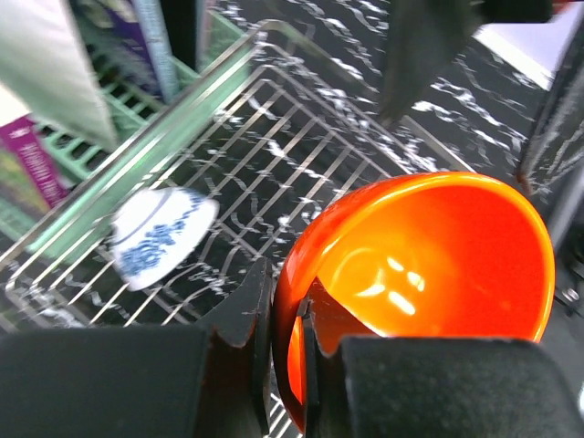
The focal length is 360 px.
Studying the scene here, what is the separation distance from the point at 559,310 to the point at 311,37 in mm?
529

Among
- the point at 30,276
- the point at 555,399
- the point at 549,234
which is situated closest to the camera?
the point at 555,399

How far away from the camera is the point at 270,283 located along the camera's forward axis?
0.124 meters

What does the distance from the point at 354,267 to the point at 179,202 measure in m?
0.211

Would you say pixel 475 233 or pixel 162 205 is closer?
pixel 475 233

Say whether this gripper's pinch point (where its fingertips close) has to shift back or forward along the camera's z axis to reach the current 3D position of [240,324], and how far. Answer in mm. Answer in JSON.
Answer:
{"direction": "back", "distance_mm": 69}

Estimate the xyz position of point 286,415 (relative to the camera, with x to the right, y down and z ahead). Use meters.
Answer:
(-0.007, 0.220, 0.402)

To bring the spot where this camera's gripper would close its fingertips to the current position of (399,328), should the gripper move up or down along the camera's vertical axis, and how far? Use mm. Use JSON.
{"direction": "down", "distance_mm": 32}

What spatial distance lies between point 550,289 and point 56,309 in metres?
0.452

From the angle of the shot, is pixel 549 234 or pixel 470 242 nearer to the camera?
pixel 470 242

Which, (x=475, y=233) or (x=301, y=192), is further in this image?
(x=301, y=192)

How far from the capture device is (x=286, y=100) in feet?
1.655

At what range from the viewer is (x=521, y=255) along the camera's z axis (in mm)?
138

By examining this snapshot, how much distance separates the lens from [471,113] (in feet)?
1.804

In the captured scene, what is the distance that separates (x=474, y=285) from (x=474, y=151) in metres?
0.439

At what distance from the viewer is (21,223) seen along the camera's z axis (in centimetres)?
37.5

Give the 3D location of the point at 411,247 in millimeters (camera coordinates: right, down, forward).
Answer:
(55, 12, 166)

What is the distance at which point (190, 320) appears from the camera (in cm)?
41.2

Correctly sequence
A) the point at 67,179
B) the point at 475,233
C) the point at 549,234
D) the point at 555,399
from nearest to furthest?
the point at 555,399 < the point at 475,233 < the point at 67,179 < the point at 549,234

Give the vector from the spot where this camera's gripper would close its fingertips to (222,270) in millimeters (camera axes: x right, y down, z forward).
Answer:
(-84, 39, 283)

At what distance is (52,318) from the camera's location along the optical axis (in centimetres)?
39.1

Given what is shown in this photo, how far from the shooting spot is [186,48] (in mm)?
394

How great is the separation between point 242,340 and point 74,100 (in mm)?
400

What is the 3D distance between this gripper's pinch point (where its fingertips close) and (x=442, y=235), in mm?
70

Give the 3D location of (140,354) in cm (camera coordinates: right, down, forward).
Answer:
(-1.4, 1.2, 3.2)

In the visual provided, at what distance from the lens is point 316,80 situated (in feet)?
1.709

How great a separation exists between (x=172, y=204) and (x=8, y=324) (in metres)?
0.247
